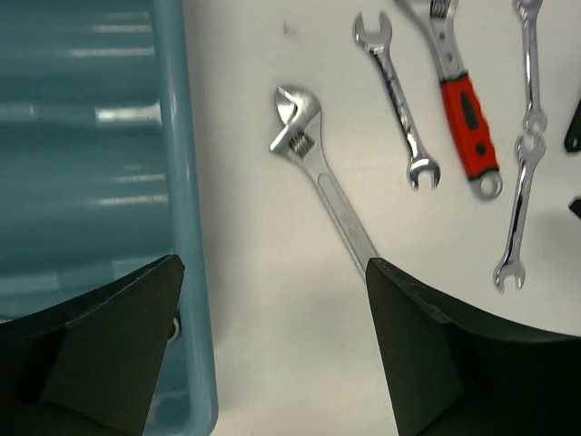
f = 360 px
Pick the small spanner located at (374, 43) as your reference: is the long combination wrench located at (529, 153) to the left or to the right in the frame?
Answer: right
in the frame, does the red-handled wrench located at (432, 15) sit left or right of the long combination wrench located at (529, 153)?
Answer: left
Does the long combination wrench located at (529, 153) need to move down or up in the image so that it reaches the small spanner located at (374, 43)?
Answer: up
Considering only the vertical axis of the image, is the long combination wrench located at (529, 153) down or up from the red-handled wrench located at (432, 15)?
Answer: down
